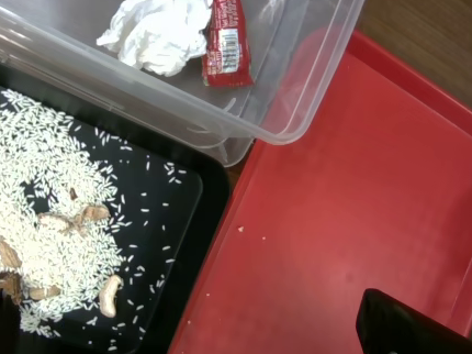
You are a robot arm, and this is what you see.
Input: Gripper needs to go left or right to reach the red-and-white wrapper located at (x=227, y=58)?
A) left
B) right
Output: B
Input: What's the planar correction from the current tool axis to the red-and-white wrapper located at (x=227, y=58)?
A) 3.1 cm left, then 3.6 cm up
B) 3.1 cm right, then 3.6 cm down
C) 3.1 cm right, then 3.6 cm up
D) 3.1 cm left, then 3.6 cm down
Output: C
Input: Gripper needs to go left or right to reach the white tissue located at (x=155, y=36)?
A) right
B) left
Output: B
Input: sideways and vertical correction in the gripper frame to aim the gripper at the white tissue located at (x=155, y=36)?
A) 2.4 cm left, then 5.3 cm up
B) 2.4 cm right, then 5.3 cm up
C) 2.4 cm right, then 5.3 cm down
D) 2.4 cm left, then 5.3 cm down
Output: A
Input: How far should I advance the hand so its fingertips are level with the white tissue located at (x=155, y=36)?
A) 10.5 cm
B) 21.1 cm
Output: B
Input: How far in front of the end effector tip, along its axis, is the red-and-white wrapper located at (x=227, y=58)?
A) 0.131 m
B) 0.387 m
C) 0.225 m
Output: C
